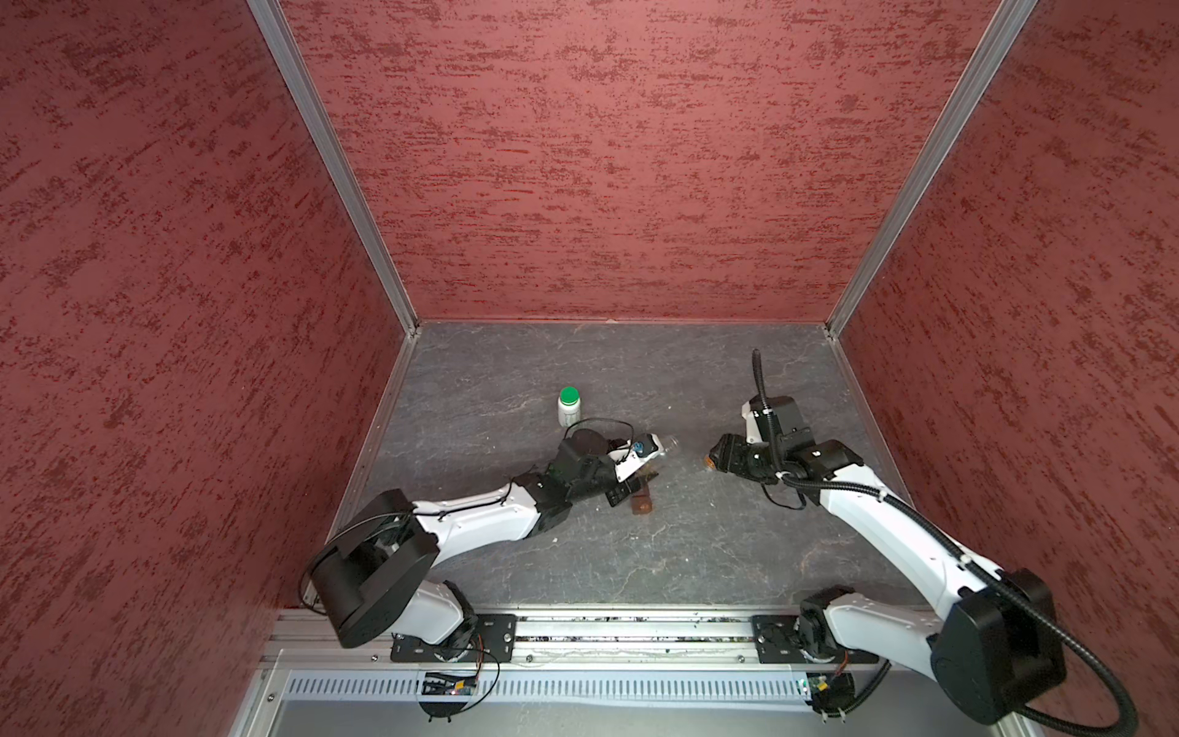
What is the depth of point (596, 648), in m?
0.755
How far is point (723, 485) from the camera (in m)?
0.942
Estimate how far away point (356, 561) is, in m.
0.457
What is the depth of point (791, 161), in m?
0.910
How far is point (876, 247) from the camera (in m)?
1.046
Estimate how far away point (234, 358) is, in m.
0.679
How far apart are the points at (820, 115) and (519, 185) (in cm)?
60.5
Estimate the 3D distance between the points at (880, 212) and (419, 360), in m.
1.175
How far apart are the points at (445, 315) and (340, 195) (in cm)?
41.0
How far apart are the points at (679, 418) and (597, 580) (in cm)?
40.4
